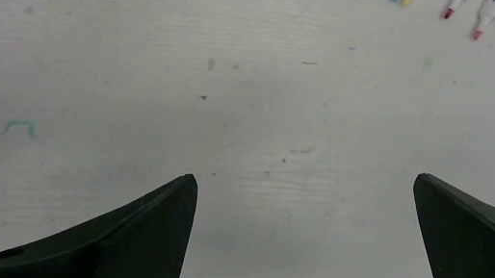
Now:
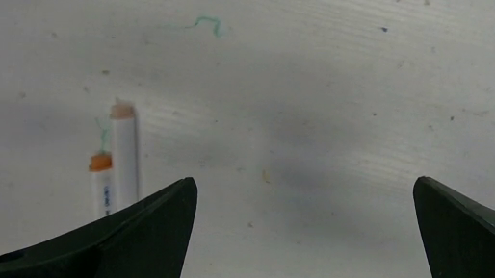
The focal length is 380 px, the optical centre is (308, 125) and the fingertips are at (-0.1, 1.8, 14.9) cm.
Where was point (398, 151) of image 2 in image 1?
[245, 200]
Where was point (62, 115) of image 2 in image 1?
out of view
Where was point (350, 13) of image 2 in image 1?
[168, 90]
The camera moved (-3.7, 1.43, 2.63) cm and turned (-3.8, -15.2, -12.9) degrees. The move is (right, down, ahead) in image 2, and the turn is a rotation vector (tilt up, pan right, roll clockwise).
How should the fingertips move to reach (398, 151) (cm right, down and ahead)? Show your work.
Match in image 1: (245, 200)
Lens distortion: small
Corrected for the turn = (245, 200) rotated by (3.8, 15.2, 12.9) degrees = (334, 169)
Shift in x = 334 - 398 = -64 px
Pixels from centre = 334 - 308 = 26 px
Depth = (focal length × move right - pixels from centre × move ahead) / shift = (380 × (-3.7) - 26 × 2.63) / (-64) = (-1406 - 68.38) / (-64) = -1474.38 / (-64) = 23.0 cm
Right of the camera = (x - centre x) × depth / focal length = (398 - 308) × 23.0 / 380 = 5.4 cm
Down from the camera = (y - centre y) × depth / focal length = (151 - 125) × 23.0 / 380 = 1.6 cm
Offset = (right, down, depth) - fingertips = (5.4, 1.6, 23.0) - (-0.1, 1.8, 14.9) = (5.5, -0.2, 8.1) cm
Would closing now pinch that exact spot? no
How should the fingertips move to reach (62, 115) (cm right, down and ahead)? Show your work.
Match in image 1: out of view, so can't triangulate
Estimated depth ≈ 21.7 cm
Right of the camera ≈ -14.2 cm
Down from the camera ≈ -0.5 cm
Offset = (right, down, depth) - fingertips = (-14.2, -0.5, 21.7) - (-0.1, 1.8, 14.9) = (-14.1, -2.3, 6.8) cm
Would closing now pinch that exact spot? no
